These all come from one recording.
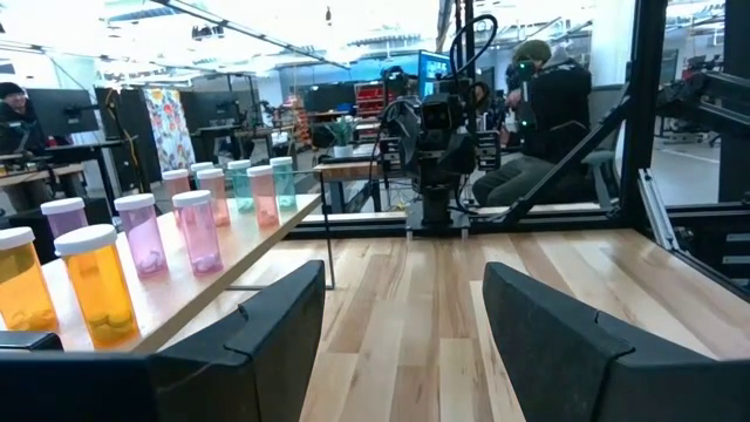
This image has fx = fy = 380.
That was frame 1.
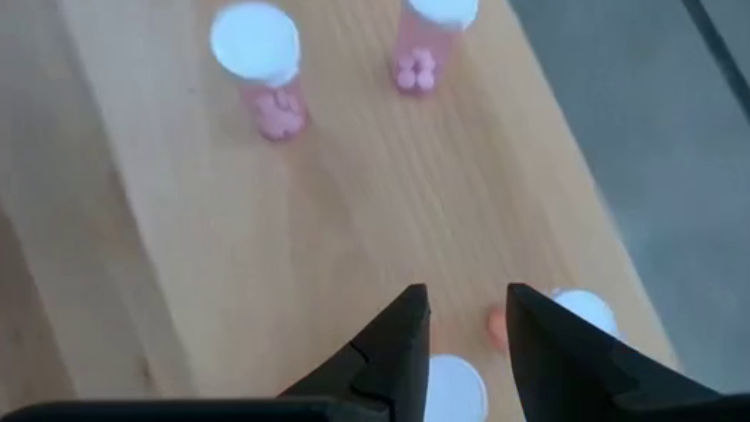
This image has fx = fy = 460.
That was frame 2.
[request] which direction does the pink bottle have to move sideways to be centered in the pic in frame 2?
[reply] Right
